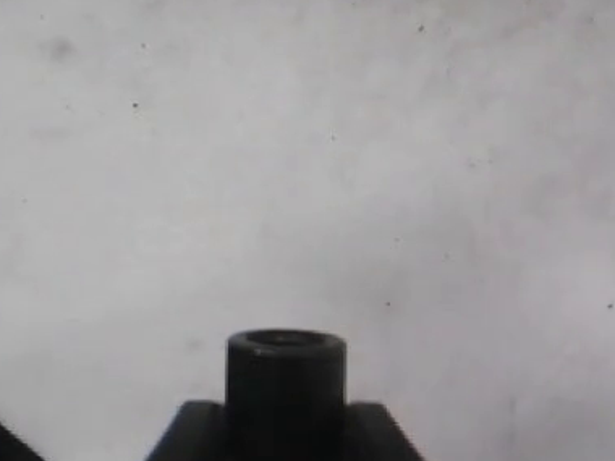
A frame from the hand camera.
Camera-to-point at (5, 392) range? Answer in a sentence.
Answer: I'd estimate 11.6 inches.
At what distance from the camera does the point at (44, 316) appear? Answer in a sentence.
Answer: The camera is 11.6 inches from the point at (44, 316).
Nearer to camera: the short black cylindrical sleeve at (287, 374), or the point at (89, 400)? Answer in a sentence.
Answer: The short black cylindrical sleeve at (287, 374) is nearer.
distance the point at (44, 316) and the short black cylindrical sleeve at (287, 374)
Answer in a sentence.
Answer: It's about 8.3 inches.
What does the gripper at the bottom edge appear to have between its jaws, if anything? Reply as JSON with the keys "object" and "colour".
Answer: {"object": "short tube-like piece", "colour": "black"}
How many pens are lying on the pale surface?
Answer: none
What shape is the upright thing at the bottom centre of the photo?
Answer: a cylinder
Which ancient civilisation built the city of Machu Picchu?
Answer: Machu Picchu was built by the Inca.
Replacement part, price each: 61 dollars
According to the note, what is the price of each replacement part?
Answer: Each replacement part costs 61 dollars.
